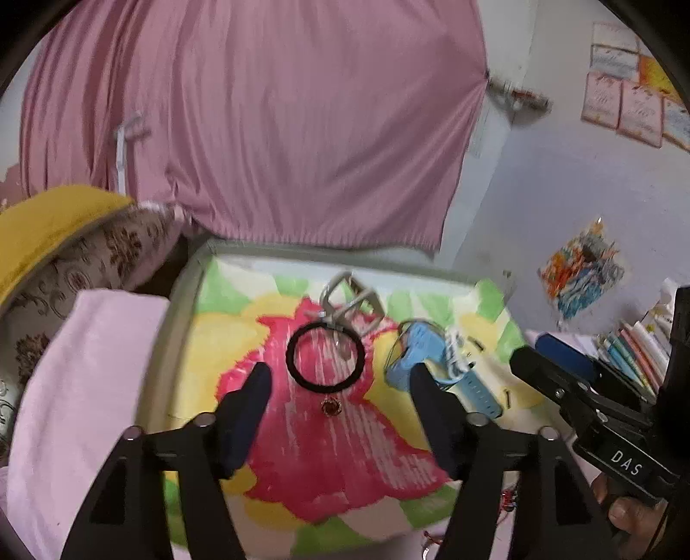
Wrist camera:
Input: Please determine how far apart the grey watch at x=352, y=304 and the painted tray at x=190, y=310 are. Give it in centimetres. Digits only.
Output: 13.2
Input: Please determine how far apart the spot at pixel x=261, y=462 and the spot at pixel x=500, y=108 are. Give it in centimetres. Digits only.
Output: 149.6
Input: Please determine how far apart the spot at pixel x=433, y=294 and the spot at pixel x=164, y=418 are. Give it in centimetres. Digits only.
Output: 31.7
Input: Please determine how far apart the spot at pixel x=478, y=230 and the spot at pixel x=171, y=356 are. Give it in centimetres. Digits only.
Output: 141.0
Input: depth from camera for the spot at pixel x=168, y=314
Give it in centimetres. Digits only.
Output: 15.6
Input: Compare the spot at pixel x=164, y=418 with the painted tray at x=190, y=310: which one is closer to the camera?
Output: spot at pixel x=164, y=418
